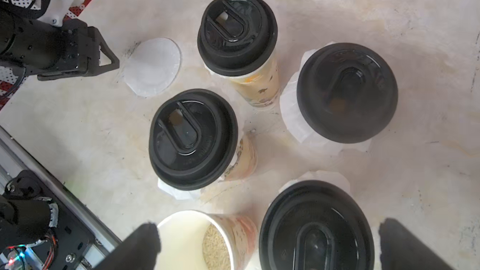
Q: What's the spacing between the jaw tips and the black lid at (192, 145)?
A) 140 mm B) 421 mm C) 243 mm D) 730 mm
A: A)
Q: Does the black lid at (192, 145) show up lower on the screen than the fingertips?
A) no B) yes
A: A)
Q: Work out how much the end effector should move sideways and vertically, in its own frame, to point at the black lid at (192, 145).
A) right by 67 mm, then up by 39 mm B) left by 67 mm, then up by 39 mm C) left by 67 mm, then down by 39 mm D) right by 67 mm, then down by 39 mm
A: C)
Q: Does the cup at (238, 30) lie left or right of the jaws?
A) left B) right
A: A)
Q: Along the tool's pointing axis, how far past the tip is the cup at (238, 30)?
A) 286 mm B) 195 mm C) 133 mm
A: B)
